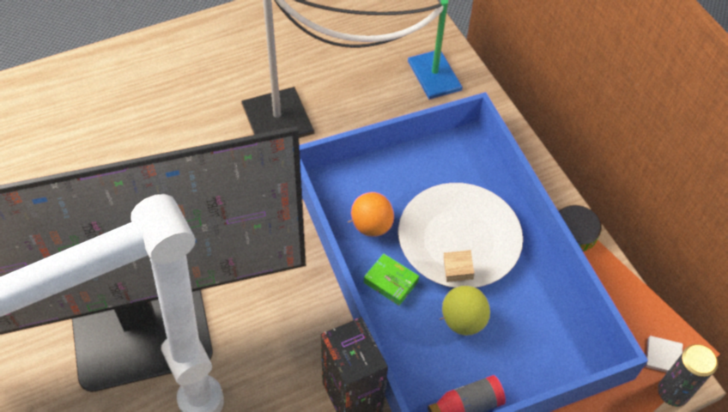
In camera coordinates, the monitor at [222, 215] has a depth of 1.26 m.
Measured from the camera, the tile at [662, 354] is 1.49 m away.
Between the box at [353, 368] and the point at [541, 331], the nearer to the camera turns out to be the box at [353, 368].
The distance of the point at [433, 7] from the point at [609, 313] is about 0.65 m.
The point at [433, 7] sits 1.66 m from the camera.
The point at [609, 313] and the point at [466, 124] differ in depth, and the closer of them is the point at [609, 313].
